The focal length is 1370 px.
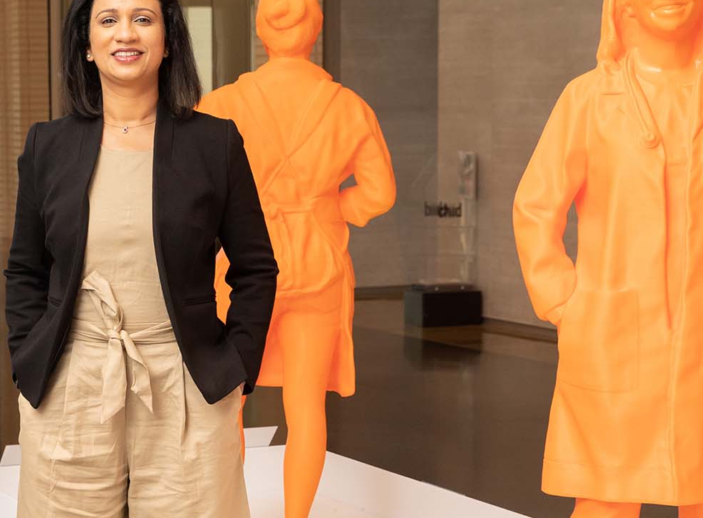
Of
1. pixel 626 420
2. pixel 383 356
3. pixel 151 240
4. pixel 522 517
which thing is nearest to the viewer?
pixel 151 240

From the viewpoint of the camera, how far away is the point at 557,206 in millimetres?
3325

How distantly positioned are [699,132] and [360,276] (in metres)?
10.8

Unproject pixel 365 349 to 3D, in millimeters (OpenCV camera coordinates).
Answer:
(104, 695, 10481)

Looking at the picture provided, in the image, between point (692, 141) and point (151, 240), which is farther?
point (692, 141)

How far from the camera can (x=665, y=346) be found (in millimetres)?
3196

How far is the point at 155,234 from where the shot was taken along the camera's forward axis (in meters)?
2.63

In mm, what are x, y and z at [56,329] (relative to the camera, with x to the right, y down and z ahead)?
(-564, 136, 2632)

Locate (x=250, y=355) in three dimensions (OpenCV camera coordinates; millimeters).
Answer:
(-203, 194, 2760)

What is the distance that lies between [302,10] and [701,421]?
234 cm

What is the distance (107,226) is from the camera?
265 cm

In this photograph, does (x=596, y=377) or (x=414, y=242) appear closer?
(x=596, y=377)

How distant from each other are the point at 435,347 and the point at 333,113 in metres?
5.99

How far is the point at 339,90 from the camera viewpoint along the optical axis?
4848mm

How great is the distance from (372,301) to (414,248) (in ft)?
4.13

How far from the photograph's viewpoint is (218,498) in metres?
2.73

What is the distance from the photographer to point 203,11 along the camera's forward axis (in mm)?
15158

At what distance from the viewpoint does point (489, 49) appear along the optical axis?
12174mm

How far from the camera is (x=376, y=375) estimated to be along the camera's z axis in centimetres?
938

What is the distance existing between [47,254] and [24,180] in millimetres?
160

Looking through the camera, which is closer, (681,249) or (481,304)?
(681,249)

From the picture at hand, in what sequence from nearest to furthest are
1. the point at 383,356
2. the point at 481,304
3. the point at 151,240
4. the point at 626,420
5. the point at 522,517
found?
the point at 151,240 → the point at 626,420 → the point at 522,517 → the point at 383,356 → the point at 481,304

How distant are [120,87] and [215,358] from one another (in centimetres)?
57
